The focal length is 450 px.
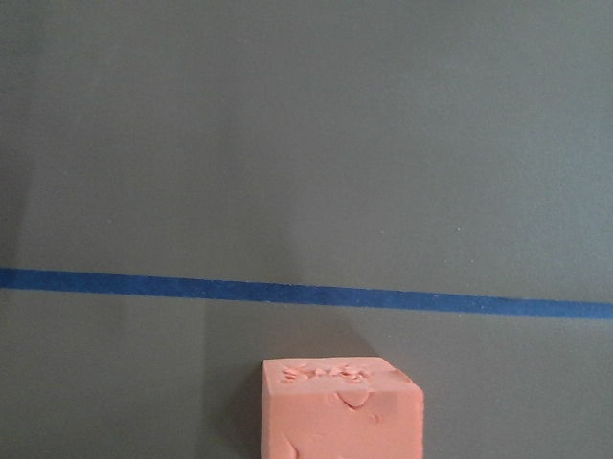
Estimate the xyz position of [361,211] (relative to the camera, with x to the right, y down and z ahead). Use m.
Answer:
(0.029, -0.011, 0.235)

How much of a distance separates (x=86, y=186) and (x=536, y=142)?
242 mm

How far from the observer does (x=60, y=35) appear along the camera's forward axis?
0.220 meters

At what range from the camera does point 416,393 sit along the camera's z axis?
17.9 cm

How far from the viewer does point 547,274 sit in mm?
248

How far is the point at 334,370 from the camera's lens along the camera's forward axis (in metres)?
0.204

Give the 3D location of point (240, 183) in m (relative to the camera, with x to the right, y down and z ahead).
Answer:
(-0.034, -0.025, 0.228)

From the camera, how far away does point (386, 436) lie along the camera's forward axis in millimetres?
174

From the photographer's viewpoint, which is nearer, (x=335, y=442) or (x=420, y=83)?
(x=335, y=442)

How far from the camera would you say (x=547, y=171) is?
9.91 inches

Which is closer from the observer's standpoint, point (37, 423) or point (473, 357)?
point (37, 423)

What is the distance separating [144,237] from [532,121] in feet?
0.722

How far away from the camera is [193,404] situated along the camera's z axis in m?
0.219

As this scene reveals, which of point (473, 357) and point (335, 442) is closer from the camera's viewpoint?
point (335, 442)

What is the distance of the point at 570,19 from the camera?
259 millimetres

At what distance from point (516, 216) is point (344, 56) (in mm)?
129

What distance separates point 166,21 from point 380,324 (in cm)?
19.2

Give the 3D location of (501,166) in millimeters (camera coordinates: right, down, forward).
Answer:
(108, -36, 248)

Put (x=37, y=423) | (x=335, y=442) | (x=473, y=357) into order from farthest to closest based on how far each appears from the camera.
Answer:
(x=473, y=357) > (x=37, y=423) > (x=335, y=442)

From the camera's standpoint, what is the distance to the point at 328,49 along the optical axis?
0.779 feet

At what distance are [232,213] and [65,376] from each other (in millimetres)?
111

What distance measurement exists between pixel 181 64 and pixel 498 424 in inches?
9.94

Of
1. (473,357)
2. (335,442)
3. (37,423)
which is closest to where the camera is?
(335,442)
